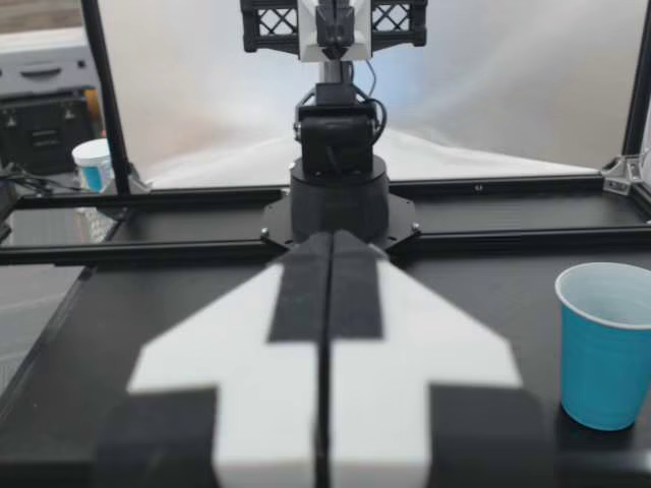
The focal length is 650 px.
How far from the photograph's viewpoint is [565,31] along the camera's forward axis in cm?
93.0

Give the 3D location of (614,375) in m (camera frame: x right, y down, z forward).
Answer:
(0.225, 0.094, 0.496)

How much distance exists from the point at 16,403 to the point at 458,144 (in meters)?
0.739

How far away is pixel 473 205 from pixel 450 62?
0.227m

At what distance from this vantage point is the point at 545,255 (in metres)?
0.787

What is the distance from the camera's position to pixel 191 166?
1011 mm

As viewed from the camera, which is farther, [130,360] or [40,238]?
[40,238]

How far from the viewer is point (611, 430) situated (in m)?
0.527

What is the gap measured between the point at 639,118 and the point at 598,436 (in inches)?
23.36

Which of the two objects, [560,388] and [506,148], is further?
[506,148]

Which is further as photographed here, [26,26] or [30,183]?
[26,26]

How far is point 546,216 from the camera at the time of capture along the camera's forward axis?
88.7cm

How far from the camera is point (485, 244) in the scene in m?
0.808

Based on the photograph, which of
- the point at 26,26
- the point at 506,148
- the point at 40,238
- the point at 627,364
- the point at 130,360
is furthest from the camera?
the point at 26,26

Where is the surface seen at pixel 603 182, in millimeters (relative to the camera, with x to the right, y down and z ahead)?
(421, -106, 967)

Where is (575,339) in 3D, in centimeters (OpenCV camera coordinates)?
(19.9, 6.7, 50.8)

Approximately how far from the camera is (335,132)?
2.333 ft

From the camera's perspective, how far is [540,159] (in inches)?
40.43

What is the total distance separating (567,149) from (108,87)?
2.277ft

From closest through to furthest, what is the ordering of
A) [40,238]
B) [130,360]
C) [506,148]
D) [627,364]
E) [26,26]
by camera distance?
[627,364]
[130,360]
[40,238]
[506,148]
[26,26]

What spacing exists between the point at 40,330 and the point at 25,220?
30.8 cm

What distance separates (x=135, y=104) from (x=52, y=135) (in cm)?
262.5

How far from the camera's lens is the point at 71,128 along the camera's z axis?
329.7 cm
